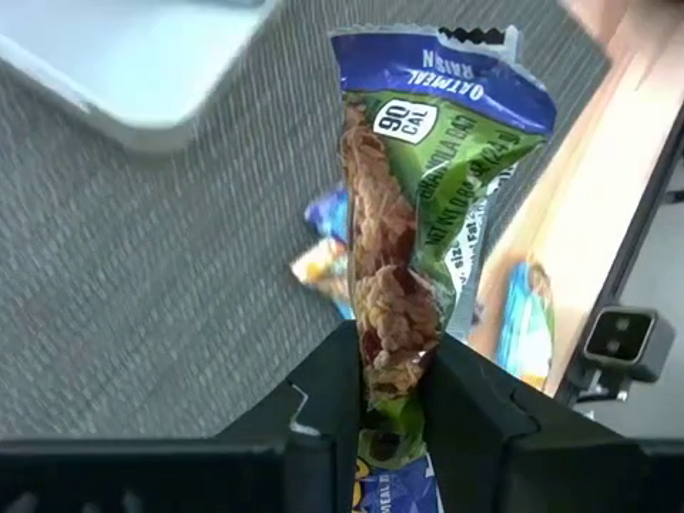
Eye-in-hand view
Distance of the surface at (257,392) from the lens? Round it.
It's roughly 27cm from the lens.
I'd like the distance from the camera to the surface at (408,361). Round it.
8cm, roughly.
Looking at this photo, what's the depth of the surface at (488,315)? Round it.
About 32cm from the camera.
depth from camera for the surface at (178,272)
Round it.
26cm.
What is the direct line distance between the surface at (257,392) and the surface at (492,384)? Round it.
Roughly 22cm.
